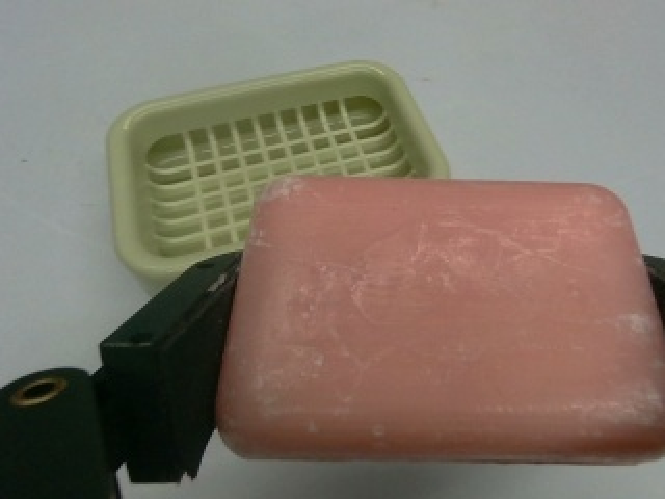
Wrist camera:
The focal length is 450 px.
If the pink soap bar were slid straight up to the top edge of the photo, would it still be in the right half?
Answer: yes
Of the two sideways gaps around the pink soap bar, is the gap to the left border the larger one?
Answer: yes
